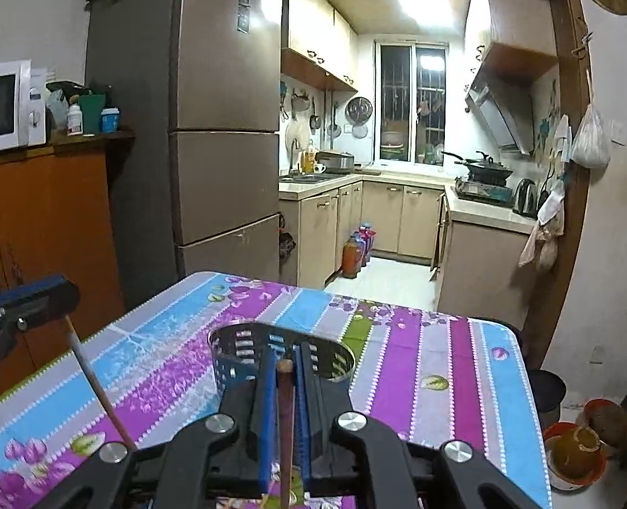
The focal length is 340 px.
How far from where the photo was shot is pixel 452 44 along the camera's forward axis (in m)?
2.82

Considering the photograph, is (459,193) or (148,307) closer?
(148,307)

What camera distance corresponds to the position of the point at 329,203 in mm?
2299

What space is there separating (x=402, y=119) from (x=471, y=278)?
2.35 meters

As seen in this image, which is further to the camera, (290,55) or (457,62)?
(457,62)

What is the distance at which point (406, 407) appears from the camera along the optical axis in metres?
0.43

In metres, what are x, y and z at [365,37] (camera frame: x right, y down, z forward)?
(0.596, -2.318, 3.091)

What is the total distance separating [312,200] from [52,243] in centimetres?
146.8

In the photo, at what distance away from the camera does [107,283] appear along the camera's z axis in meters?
0.98

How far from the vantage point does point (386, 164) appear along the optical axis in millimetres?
3501

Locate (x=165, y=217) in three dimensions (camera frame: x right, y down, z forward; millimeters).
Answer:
(-452, -119, 977)

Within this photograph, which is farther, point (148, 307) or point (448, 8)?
point (448, 8)

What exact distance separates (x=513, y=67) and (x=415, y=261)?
205.8cm

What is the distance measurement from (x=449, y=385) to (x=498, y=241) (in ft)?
4.14

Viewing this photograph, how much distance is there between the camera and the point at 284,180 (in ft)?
7.70

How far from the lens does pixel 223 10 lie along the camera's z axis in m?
0.89

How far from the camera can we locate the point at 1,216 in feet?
1.97
